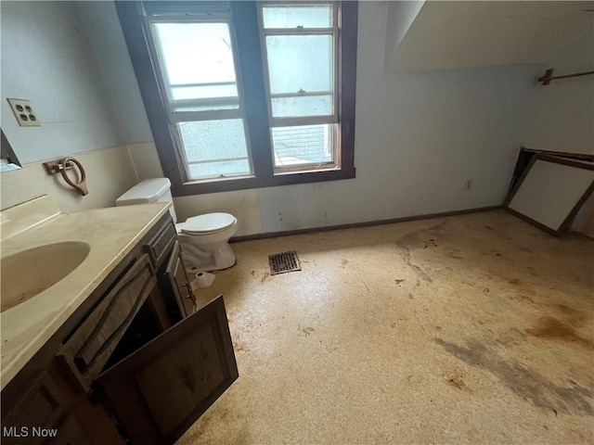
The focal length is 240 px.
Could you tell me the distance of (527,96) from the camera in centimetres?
230

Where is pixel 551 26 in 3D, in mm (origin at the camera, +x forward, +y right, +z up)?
(1818, 1915, 1475)

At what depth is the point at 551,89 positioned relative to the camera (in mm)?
2191

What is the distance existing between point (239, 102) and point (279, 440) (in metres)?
2.14

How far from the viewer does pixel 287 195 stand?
7.60 feet

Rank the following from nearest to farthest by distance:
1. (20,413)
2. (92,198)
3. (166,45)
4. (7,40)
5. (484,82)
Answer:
1. (20,413)
2. (7,40)
3. (92,198)
4. (166,45)
5. (484,82)

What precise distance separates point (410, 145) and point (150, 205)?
7.30 feet

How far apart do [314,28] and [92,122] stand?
1.72 meters

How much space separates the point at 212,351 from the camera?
0.97 metres

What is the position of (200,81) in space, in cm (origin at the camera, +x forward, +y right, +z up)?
(190, -76, 111)

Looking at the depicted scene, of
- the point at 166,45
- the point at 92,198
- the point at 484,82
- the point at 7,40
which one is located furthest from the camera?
the point at 484,82

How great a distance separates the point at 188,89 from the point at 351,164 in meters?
1.50

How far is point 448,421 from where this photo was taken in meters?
0.99

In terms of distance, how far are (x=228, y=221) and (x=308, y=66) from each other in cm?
142

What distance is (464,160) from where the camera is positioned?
2.46 m

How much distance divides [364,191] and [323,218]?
0.49 meters

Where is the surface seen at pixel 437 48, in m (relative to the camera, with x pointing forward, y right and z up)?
(1.86, 1.08, 1.34)

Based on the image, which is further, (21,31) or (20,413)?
(21,31)

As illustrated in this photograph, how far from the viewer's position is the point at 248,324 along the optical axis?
1494 millimetres

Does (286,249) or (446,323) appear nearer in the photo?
(446,323)

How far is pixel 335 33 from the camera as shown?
1.90 meters

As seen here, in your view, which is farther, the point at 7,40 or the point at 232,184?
the point at 232,184

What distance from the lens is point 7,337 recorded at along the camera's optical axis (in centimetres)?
46
